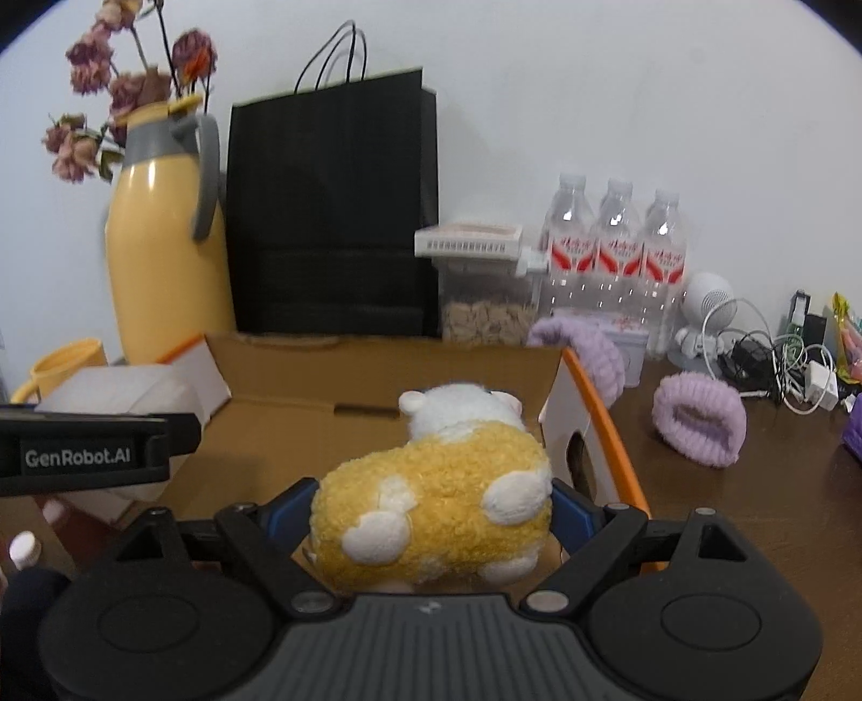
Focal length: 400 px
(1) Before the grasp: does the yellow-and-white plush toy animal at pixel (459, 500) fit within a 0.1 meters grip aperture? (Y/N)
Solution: Y
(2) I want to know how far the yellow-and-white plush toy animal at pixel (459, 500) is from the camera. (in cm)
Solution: It's 11.5 centimeters away.
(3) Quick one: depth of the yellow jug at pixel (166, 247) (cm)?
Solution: 29.3 centimeters or so.
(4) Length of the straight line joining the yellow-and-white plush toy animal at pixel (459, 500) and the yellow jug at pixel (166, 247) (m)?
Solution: That's roughly 0.350 meters.
